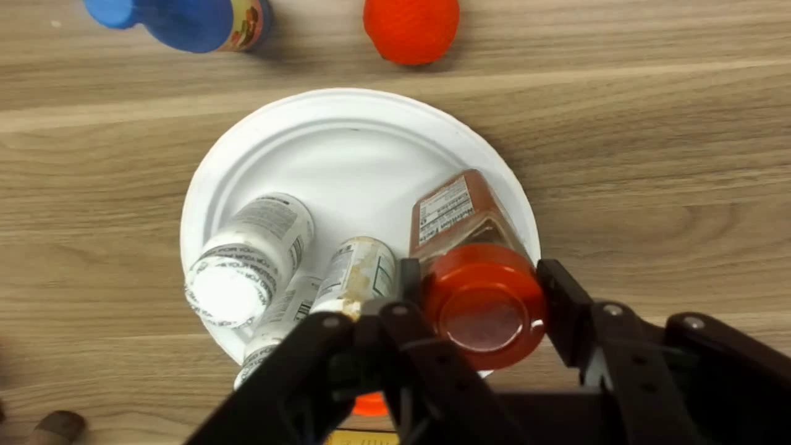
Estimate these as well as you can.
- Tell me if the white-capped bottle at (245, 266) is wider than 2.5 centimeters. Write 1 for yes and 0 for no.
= 1
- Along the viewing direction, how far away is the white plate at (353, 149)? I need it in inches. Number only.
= 10.3
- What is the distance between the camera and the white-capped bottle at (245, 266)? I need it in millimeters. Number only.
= 206
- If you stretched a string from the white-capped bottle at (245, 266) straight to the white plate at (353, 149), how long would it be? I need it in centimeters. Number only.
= 9.4
